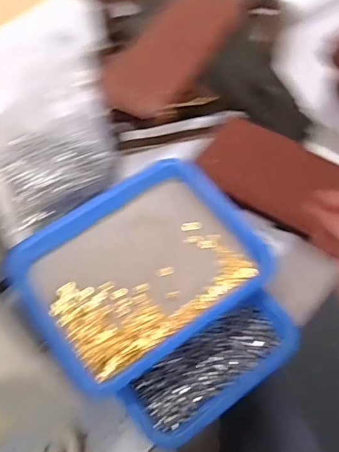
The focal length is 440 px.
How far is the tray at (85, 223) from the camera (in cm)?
54.7
